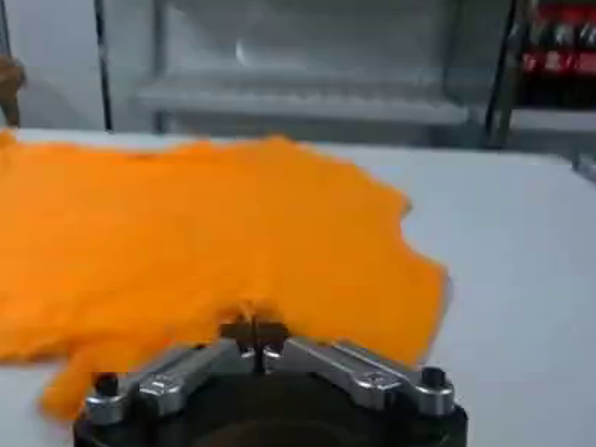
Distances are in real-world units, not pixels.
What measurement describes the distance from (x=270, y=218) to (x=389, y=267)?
0.13 meters

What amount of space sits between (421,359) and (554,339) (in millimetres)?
99

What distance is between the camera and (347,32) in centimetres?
159.0

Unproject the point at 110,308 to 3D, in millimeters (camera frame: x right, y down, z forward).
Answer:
(-130, 58, 330)

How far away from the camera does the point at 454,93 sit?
1502mm

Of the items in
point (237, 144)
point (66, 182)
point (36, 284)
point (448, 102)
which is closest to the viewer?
point (36, 284)

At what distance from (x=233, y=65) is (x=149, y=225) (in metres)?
1.31

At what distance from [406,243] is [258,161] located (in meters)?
0.26

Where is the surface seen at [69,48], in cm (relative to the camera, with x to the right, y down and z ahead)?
(-88.3, -67.6, 183.0)

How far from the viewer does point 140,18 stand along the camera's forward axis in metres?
1.60

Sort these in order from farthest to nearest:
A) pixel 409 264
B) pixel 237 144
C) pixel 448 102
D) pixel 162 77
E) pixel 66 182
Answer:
pixel 162 77 > pixel 448 102 > pixel 237 144 > pixel 66 182 > pixel 409 264

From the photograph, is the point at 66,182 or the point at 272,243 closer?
the point at 272,243

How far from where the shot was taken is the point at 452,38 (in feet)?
5.02

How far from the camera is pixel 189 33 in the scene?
1.61 m

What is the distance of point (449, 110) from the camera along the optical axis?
1.33 meters

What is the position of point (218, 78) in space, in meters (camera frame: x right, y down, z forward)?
(-0.253, -0.454, 1.543)

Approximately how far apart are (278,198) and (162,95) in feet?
3.10

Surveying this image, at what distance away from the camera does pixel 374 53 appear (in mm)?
1614

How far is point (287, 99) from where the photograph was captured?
4.391 feet

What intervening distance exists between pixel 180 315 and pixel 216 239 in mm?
121

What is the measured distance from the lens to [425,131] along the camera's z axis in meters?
1.68

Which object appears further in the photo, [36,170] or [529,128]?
[529,128]

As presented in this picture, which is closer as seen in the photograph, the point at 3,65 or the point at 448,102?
the point at 448,102
